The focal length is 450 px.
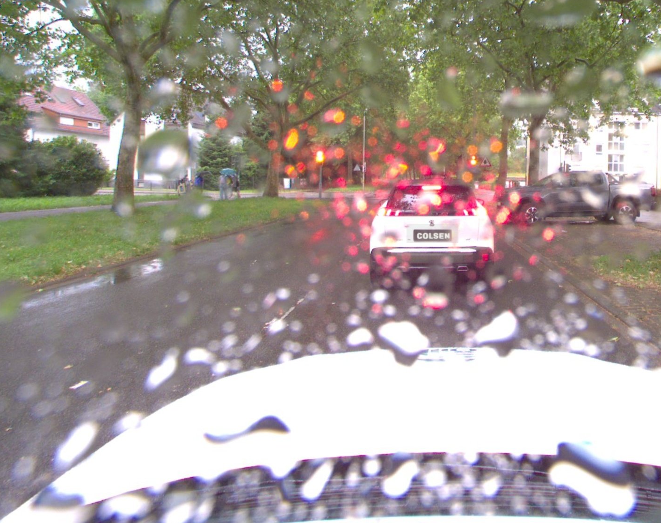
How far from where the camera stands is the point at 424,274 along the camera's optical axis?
5990 mm

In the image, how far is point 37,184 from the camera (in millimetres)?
31855

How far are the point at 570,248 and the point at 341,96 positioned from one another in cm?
2432

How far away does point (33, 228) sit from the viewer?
1295cm

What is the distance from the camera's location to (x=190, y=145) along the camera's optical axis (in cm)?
5343

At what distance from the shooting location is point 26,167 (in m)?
30.9

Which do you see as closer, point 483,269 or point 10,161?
point 483,269

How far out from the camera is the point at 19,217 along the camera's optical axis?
16.6m

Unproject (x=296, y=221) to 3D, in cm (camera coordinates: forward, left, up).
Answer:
(1743, 106, 149)

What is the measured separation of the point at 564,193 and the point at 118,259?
40.2ft

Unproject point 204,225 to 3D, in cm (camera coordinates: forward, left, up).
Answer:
(1427, 341, 111)

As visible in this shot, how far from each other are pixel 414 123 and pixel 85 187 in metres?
28.4

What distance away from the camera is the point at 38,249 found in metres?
9.86

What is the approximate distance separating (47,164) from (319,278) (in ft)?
100

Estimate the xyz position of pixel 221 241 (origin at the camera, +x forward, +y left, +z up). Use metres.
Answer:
(12.13, 2.50, 0.54)

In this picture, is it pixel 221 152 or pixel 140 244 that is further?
pixel 221 152

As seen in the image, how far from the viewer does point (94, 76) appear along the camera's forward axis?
21.7 meters

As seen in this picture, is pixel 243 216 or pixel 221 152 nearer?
pixel 243 216

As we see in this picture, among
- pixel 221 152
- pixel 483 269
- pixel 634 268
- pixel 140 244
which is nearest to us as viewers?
pixel 483 269

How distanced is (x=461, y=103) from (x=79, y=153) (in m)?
26.2

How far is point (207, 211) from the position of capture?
18.4 metres

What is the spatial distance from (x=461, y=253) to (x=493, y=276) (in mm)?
537

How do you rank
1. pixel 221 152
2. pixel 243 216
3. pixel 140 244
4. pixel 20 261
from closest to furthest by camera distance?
pixel 20 261 < pixel 140 244 < pixel 243 216 < pixel 221 152
